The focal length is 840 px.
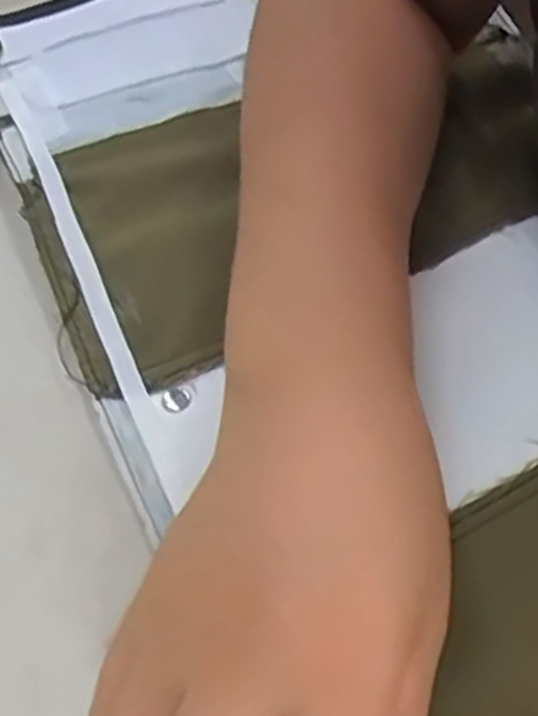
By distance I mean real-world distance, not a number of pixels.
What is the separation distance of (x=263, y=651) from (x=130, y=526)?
4.14 inches

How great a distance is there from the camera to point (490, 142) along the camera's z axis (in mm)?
354

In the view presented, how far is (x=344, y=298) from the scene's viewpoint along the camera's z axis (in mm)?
247

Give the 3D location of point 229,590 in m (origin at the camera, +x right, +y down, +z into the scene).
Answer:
(-0.009, 0.054, 0.202)

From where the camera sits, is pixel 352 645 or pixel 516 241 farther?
pixel 516 241

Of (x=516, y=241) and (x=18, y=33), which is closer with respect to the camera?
(x=516, y=241)

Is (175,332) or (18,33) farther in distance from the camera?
(18,33)

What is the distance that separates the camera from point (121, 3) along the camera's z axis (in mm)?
405

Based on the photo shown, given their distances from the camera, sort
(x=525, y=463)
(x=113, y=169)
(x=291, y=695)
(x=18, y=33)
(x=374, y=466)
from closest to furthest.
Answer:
(x=291, y=695), (x=374, y=466), (x=525, y=463), (x=113, y=169), (x=18, y=33)

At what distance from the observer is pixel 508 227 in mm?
324

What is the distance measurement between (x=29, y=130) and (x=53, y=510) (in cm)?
17.3

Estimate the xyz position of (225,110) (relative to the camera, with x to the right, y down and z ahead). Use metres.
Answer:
(-0.019, -0.110, 0.371)

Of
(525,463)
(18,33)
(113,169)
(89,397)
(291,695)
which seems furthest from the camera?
(18,33)

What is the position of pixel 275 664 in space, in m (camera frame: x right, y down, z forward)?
(0.002, 0.066, 0.188)

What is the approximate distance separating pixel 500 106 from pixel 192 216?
154mm

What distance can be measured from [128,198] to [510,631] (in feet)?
0.72

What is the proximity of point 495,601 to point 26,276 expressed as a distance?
0.21 meters

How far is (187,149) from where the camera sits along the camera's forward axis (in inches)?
14.28

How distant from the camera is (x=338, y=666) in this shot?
0.19 metres

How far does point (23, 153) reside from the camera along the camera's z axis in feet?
1.18

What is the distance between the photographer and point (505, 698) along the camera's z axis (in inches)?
9.24

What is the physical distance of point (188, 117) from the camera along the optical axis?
37.2 centimetres
